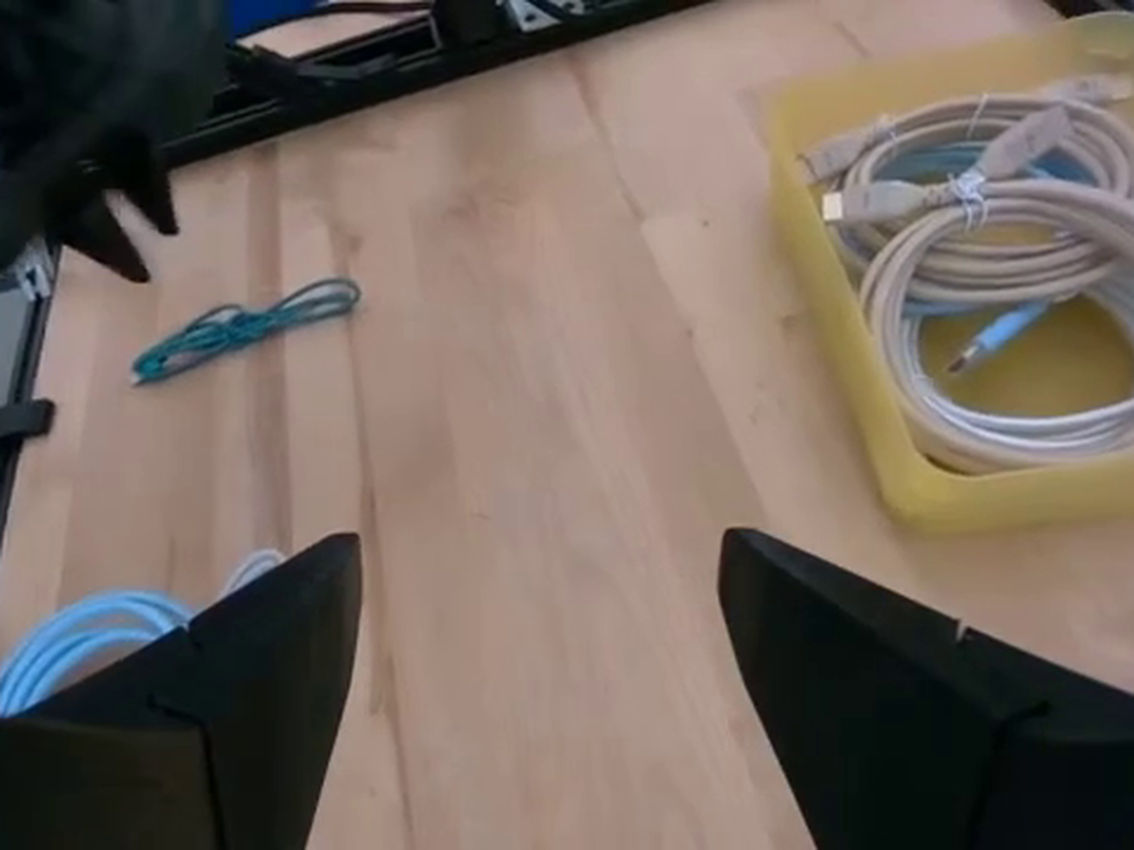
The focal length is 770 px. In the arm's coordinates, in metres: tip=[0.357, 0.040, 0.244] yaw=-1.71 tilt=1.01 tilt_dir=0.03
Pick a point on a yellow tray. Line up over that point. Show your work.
Yellow tray: at (1061, 369)
Where the gripper would land: (654, 833)
Offset right in the picture ≈ 0.221 m
Offset up in the picture ≈ 0.189 m
Picture right, in the arm's axes = (cos(yaw), sin(yaw)) = (cos(-1.71), sin(-1.71)) = (-0.139, -0.990)
Picture up, in the arm's axes = (-sin(yaw), cos(yaw)) = (0.990, -0.139)
Move = offset right · picture right + offset up · picture up = 0.221 · (-0.139, -0.990) + 0.189 · (0.990, -0.139) = (0.156, -0.245) m
New position = tip + move = (0.357, 0.040) + (0.156, -0.245) = (0.513, -0.205) m
Distance to move = √(0.156² + (-0.245)²) = 0.290 m
Lined up before moving (within 0.02 m)? 0.290 ≥ 0.02, so no
